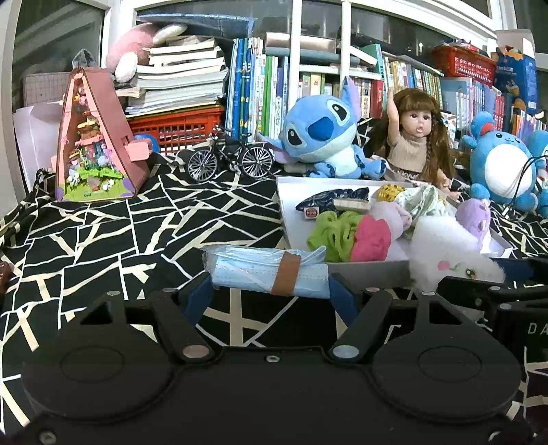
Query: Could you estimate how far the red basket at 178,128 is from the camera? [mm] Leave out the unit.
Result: 475
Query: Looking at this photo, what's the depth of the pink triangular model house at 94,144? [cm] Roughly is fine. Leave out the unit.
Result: 35
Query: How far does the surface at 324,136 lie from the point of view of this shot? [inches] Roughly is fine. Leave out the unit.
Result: 16
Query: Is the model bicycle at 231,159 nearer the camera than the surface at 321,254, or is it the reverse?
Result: surface at 321,254
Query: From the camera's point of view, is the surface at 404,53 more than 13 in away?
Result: yes
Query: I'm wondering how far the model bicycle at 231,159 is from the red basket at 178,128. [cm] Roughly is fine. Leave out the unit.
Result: 13
